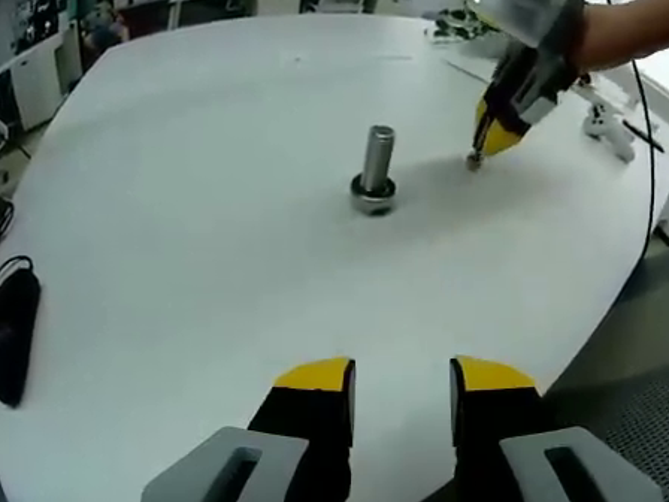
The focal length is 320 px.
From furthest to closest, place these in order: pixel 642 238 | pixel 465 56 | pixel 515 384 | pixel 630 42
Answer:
pixel 465 56
pixel 642 238
pixel 630 42
pixel 515 384

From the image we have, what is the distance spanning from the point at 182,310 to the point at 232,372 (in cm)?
5.5

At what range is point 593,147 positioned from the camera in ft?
1.317

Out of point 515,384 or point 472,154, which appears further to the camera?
point 472,154

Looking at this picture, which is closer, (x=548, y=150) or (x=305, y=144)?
(x=305, y=144)

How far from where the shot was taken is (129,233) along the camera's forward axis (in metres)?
0.227

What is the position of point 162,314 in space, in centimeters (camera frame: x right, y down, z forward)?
(-11.7, 4.4, 18.7)

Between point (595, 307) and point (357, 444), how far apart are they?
0.217 meters

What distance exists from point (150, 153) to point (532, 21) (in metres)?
0.380

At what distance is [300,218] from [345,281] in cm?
6.7

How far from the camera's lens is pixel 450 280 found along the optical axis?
0.214 meters

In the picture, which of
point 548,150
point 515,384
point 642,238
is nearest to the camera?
point 515,384

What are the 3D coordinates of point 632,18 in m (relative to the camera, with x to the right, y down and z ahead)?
(0.222, -0.180, 0.107)

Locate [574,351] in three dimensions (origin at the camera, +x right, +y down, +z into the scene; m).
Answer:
(0.167, 0.080, 0.172)

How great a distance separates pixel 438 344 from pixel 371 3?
3.443 m

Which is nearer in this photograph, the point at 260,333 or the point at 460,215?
the point at 260,333

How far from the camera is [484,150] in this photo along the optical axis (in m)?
0.268

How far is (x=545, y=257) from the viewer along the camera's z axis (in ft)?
0.753

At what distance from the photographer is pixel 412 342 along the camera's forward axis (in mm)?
184

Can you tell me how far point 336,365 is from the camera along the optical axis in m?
0.104

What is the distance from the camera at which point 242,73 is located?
0.449 meters

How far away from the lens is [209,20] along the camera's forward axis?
141.84 inches

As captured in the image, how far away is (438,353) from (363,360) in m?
0.046
